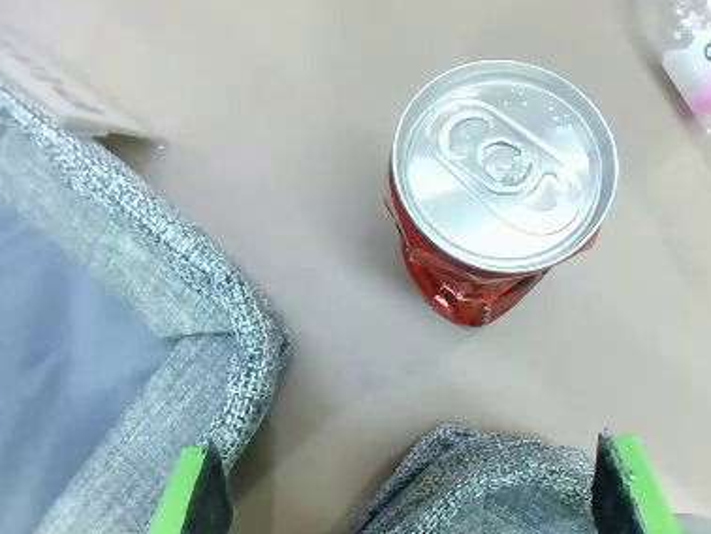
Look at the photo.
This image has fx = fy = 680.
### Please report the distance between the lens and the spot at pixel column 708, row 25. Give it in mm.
That's 274 millimetres.

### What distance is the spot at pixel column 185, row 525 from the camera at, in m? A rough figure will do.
Roughly 0.12 metres from the viewpoint.

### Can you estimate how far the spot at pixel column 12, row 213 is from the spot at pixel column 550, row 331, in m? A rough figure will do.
Just about 0.22 metres.

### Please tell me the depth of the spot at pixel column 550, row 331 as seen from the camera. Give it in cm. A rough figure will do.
I'd estimate 27 centimetres.

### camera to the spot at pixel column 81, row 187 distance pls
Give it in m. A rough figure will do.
That's 0.17 metres.

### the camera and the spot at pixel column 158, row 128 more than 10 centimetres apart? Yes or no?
Yes

